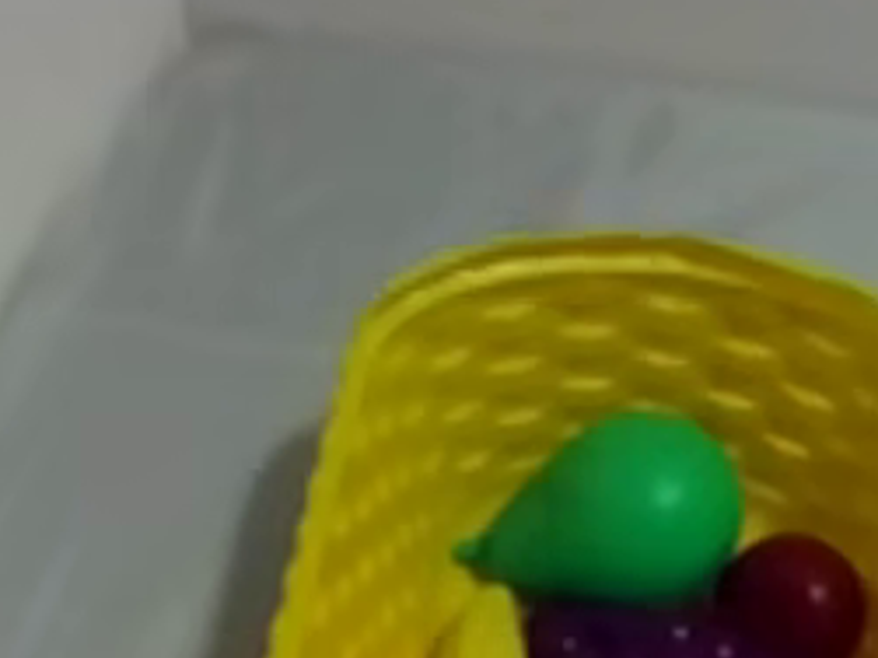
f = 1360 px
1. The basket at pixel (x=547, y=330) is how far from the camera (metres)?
0.442m
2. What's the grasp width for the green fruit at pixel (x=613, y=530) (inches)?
2.8in
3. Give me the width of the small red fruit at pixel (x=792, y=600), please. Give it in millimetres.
47mm
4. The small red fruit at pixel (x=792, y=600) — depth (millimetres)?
424mm
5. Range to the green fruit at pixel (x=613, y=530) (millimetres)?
432mm
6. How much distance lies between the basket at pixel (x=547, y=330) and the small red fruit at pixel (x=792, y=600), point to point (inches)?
4.7in
